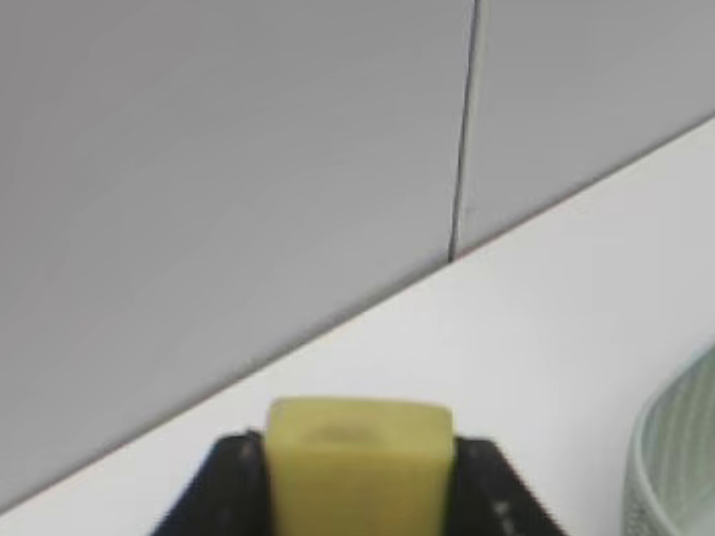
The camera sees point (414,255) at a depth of 406 mm.
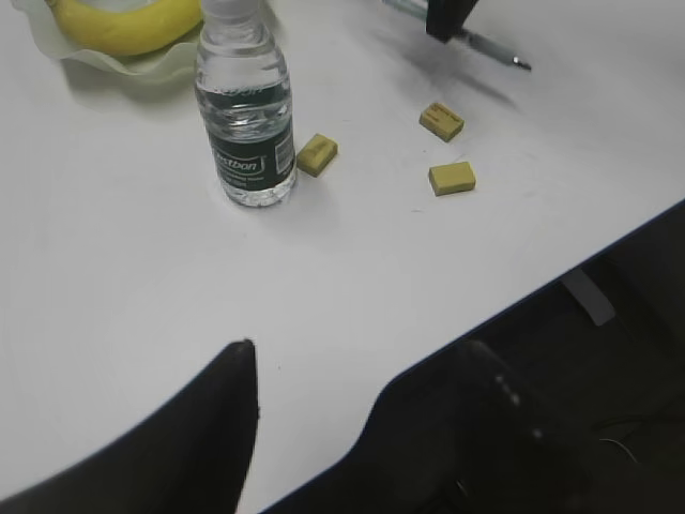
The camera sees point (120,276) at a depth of 366 mm.
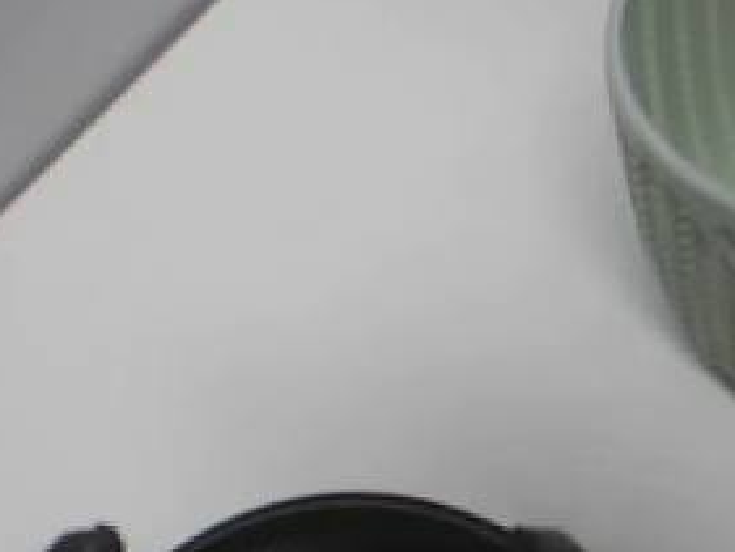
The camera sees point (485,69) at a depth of 302 mm.
